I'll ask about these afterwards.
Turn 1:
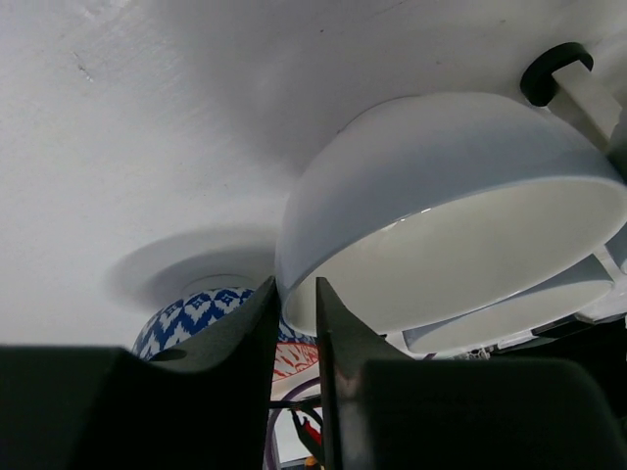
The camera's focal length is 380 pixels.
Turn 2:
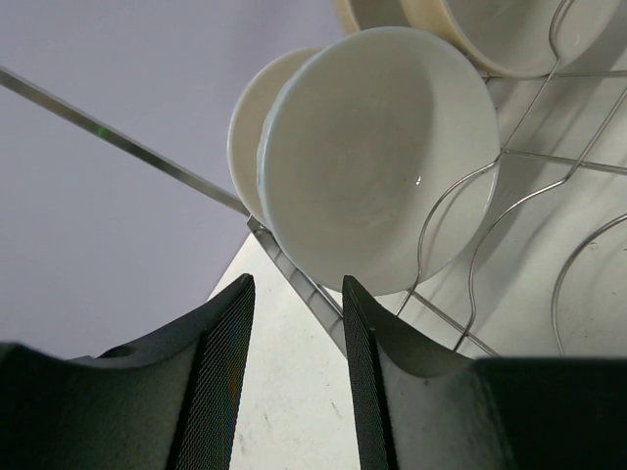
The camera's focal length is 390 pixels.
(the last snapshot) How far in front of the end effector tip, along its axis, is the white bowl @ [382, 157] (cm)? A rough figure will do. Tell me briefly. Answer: About 8 centimetres, forward only.
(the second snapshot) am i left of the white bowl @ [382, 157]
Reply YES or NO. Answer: YES.
